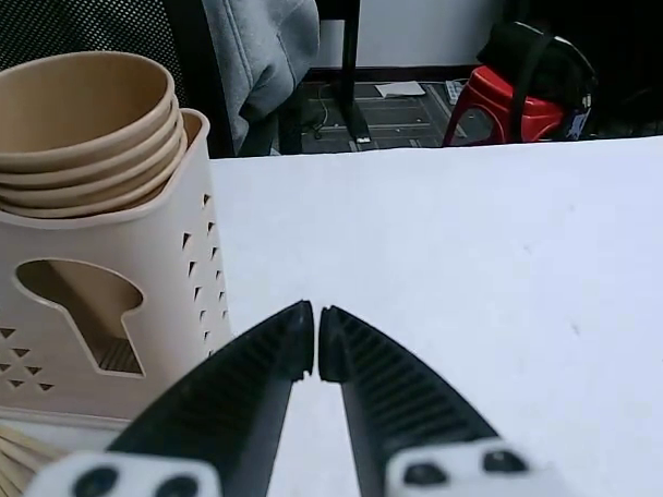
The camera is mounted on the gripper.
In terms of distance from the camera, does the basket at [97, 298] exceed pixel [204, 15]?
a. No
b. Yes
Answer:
a.
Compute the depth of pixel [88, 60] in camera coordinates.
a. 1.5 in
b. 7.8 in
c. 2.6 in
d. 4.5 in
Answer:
b.
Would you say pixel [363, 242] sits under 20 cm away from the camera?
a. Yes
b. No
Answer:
b.
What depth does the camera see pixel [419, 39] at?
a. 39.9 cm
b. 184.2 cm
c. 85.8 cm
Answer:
b.
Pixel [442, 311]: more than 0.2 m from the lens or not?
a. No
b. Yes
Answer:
b.
